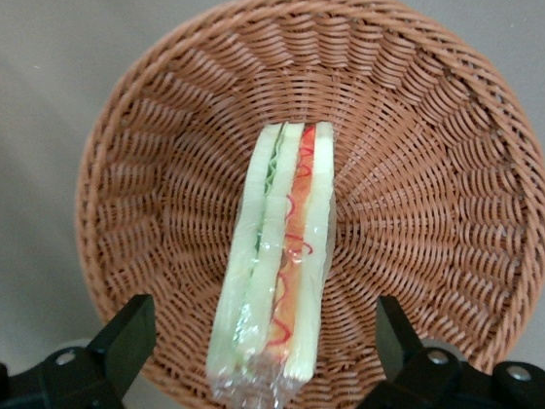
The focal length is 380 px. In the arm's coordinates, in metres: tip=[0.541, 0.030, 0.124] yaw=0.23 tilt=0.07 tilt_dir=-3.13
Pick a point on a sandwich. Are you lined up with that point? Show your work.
Sandwich: at (279, 263)
Going straight down, the gripper lands at: (274, 282)
Error right in the image: about 0.002 m
Error up in the image: about 0.007 m
Image right, in the arm's axes = (cos(yaw), sin(yaw)) = (cos(0.23), sin(0.23)) = (0.974, 0.228)
Image up, in the arm's axes = (-sin(yaw), cos(yaw)) = (-0.228, 0.974)
Move = error right * image right + error up * image up = 0.002 * (0.974, 0.228) + 0.007 * (-0.228, 0.974) = (0.000, 0.007) m
New position = tip + move = (0.541, 0.030) + (0.000, 0.007) = (0.541, 0.037) m
Distance to move = sqrt(0.000^2 + 0.007^2) = 0.007 m
Lined up (within 0.02 m)? 0.007 < 0.02, so yes
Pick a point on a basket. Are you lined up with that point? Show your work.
Basket: at (450, 135)
Going straight down, the gripper lands at: (274, 282)
Error right in the image: about 0.108 m
Error up in the image: about 0.067 m
Image right, in the arm's axes = (cos(yaw), sin(yaw)) = (cos(0.23), sin(0.23)) = (0.974, 0.228)
Image up, in the arm's axes = (-sin(yaw), cos(yaw)) = (-0.228, 0.974)
Move = error right * image right + error up * image up = 0.108 * (0.974, 0.228) + 0.067 * (-0.228, 0.974) = (0.090, 0.090) m
New position = tip + move = (0.541, 0.030) + (0.090, 0.090) = (0.631, 0.120) m
Distance to move = sqrt(0.090^2 + 0.090^2) = 0.127 m
Lined up (within 0.02 m)? 0.127 >= 0.02, so no
